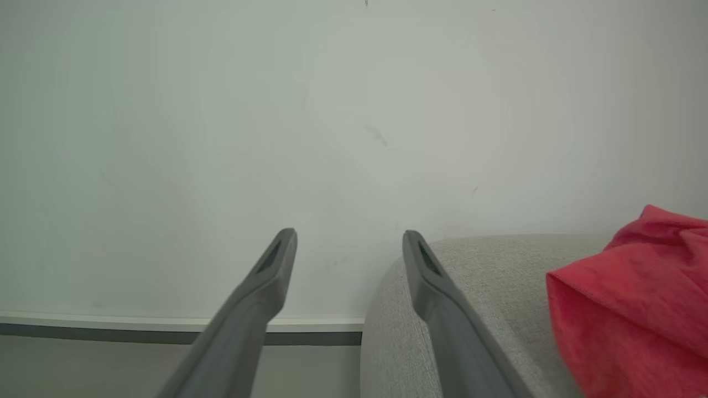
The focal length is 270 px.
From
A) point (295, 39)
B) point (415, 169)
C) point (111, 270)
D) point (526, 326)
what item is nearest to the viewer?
point (526, 326)

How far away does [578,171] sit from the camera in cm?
41.2

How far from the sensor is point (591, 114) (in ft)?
1.224

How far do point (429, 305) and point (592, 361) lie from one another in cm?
11.6

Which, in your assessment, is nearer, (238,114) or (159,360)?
(238,114)

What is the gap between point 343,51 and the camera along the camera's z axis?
1.137 feet

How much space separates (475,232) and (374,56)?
0.322 metres

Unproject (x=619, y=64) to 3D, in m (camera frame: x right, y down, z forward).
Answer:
(0.375, -0.215, 0.343)

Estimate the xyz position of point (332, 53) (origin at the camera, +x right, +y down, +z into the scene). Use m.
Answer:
(-0.020, -0.218, 0.348)

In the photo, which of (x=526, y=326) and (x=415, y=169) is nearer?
(x=526, y=326)

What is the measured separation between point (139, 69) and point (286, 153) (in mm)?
219

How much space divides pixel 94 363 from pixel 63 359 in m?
0.069

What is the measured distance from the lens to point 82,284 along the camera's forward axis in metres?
0.515

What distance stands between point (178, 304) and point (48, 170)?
1.019 ft

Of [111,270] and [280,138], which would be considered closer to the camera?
[280,138]

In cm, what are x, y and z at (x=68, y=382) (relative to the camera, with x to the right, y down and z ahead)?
(-51.3, 29.9, 46.8)

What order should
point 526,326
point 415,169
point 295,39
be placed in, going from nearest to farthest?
point 526,326
point 295,39
point 415,169

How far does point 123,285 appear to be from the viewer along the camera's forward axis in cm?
51.6

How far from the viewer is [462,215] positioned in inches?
17.74

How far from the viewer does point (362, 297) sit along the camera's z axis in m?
0.532

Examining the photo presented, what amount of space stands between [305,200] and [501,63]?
1.118 ft

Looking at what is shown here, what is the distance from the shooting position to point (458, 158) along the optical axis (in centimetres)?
40.7

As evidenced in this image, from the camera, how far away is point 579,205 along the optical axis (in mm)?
438
